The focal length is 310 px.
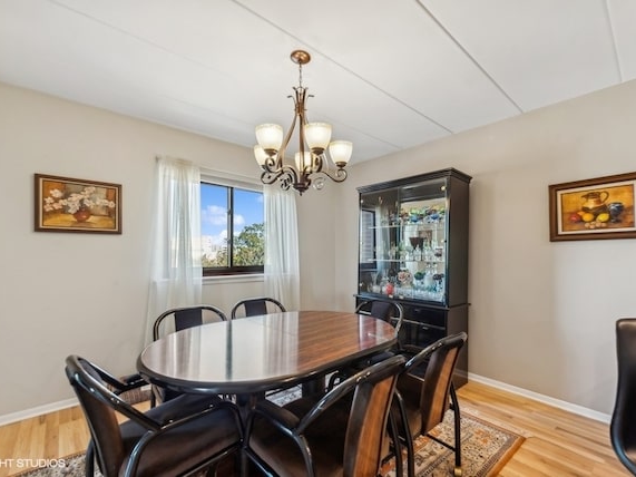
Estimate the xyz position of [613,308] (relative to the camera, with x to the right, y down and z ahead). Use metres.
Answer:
(2.22, 0.52, 2.29)

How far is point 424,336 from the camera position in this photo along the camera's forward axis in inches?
123

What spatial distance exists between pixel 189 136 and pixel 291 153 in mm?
1211

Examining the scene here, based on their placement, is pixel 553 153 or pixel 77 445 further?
pixel 553 153

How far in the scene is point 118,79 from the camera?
2.32 m

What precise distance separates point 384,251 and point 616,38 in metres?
2.56

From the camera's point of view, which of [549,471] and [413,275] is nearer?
[549,471]

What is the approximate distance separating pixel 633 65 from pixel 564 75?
1.32 feet

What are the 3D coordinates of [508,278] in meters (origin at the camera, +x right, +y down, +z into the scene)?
(1.78, 0.37, 2.87)

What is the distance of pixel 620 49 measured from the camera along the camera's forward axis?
1.91 metres

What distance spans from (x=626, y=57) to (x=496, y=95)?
76cm

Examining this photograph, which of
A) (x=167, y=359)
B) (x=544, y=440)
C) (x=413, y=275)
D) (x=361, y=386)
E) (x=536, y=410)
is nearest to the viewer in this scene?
(x=361, y=386)

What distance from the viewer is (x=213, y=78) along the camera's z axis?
2.29m

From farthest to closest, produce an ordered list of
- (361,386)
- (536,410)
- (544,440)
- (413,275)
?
(413,275), (536,410), (544,440), (361,386)

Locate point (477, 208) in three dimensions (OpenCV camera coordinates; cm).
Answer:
(161, -30, 311)

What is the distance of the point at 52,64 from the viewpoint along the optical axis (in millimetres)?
2150

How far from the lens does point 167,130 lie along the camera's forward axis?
317 cm

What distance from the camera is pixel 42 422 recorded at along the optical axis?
2.40m

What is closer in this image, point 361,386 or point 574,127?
point 361,386

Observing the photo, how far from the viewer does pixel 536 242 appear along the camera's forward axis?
270cm

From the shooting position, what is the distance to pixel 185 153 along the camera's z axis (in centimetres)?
328

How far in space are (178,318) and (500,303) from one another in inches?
112

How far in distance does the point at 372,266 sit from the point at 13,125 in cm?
351
